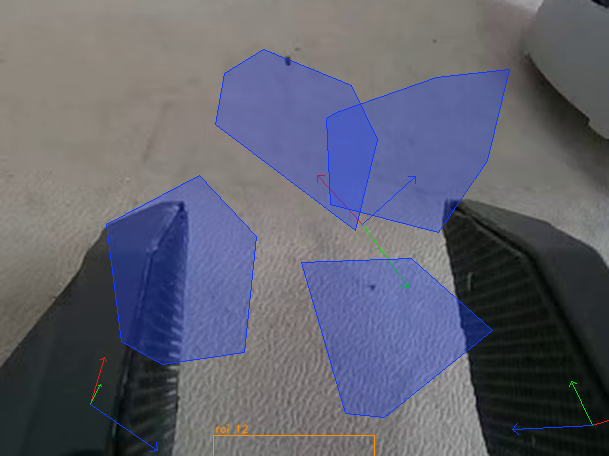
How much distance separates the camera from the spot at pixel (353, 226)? 134 mm.
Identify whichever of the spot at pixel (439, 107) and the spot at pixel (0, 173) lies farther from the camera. The spot at pixel (439, 107).
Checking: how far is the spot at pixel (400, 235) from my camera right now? 138 mm.
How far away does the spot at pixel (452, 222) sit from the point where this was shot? 114 mm.
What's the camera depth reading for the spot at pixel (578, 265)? 80 mm.
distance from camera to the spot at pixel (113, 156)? 122 mm.
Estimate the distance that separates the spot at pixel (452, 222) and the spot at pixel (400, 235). 24 mm.
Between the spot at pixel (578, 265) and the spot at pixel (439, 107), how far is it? 95 mm.
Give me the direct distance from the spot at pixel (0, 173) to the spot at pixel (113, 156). 19 mm.
